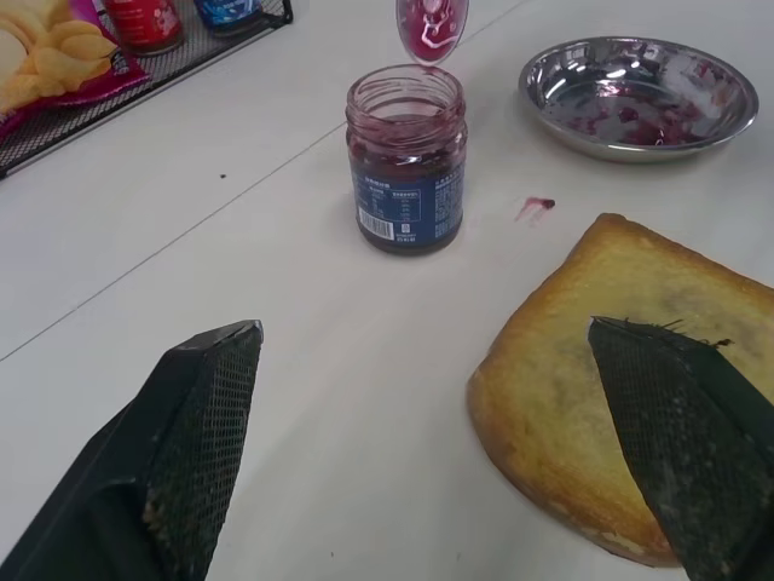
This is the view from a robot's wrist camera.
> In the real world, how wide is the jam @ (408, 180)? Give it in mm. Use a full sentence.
The width of the jam @ (408, 180) is 54 millimeters.
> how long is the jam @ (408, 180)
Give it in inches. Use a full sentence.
The maximum extent of the jam @ (408, 180) is roughly 3.5 inches.
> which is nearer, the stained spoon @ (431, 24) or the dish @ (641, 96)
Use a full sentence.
Of the stained spoon @ (431, 24) and the dish @ (641, 96), the camera is closer to the stained spoon.
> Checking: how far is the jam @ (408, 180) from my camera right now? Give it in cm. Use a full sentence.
Seen from the camera, the jam @ (408, 180) lies at a depth of 21.2 centimeters.
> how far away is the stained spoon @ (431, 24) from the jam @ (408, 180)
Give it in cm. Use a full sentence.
A string stretched from the jam @ (408, 180) to the stained spoon @ (431, 24) would measure 7.0 centimeters.
